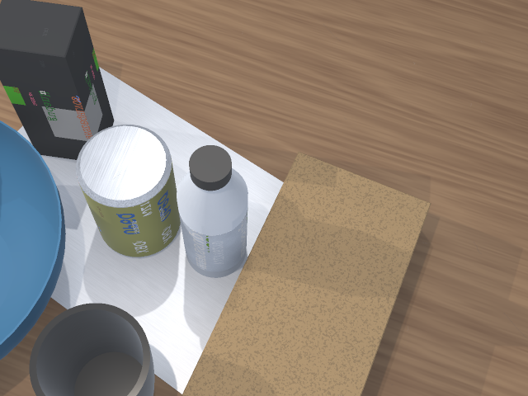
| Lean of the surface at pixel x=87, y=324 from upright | 3° |
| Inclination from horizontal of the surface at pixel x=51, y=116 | 90° |
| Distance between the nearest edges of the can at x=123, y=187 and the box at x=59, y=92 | 3.5 cm |
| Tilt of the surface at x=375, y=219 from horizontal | 0° |
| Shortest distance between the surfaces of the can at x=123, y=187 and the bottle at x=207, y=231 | 1.0 cm |
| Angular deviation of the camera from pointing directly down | 27° |
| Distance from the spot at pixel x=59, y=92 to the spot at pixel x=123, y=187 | 10.2 cm |
